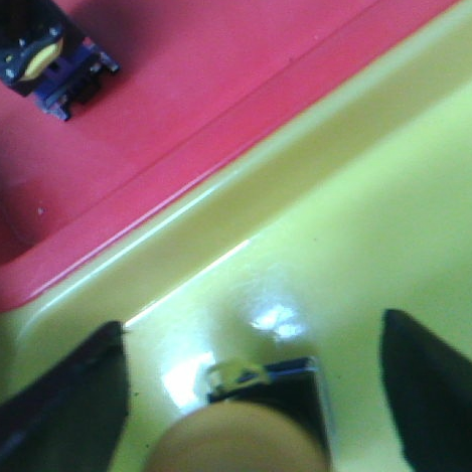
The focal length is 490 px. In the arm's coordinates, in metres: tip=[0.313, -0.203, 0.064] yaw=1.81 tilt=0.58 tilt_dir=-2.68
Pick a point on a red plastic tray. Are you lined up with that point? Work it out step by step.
Red plastic tray: pixel (35, 190)
Where the gripper would land: (281, 345)
Offset right in the image ≈ -0.092 m
Offset up in the image ≈ 0.058 m
Image right, in the arm's axes = (cos(yaw), sin(yaw)) = (cos(1.81), sin(1.81)) = (-0.237, 0.972)
Image up, in the arm's axes = (-sin(yaw), cos(yaw)) = (-0.972, -0.237)
Move = offset right · image right + offset up · image up = -0.092 · (-0.237, 0.972) + 0.058 · (-0.972, -0.237) = (-0.035, -0.103) m
Target = tip + move = (0.313, -0.203) + (-0.035, -0.103) = (0.278, -0.306) m
Length of the move = √((-0.035)² + (-0.103)²) = 0.109 m
Lined up (within 0.02 m)? 0.109 ≥ 0.02, so no
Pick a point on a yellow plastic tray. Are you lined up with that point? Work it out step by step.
Yellow plastic tray: pixel (416, 194)
Where the gripper would land: (281, 345)
Offset right in the image ≈ 0.046 m
Offset up in the image ≈ 0.049 m
Image right, in the arm's axes = (cos(yaw), sin(yaw)) = (cos(1.81), sin(1.81)) = (-0.237, 0.972)
Image up, in the arm's axes = (-sin(yaw), cos(yaw)) = (-0.972, -0.237)
Move = offset right · image right + offset up · image up = 0.046 · (-0.237, 0.972) + 0.049 · (-0.972, -0.237) = (-0.059, 0.033) m
Target = tip + move = (0.313, -0.203) + (-0.059, 0.033) = (0.254, -0.170) m
Length of the move = √((-0.059)² + 0.033²) = 0.068 m
Lined up (within 0.02 m)? 0.068 ≥ 0.02, so no
